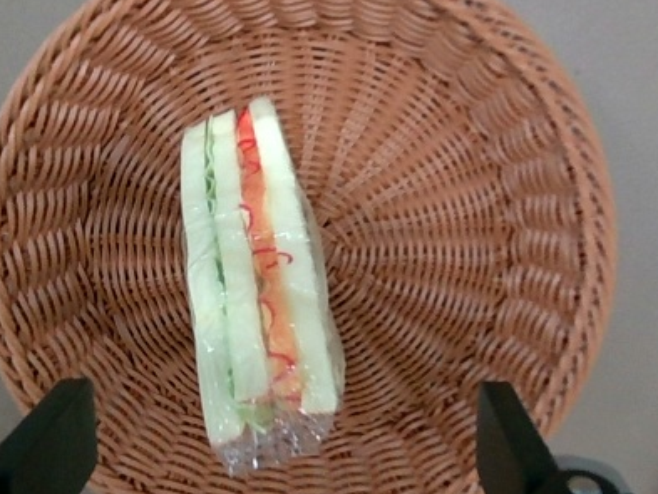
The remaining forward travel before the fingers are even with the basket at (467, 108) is 0.182m.
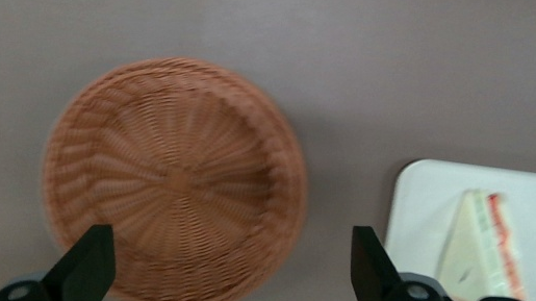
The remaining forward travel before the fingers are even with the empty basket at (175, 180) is 0.316m.
